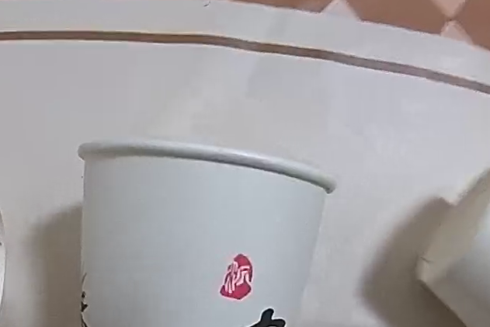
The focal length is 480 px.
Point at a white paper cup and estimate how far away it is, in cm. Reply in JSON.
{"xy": [201, 307], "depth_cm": 10.2}
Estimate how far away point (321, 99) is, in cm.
19.0
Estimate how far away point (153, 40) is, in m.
0.194
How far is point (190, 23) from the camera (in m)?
0.195
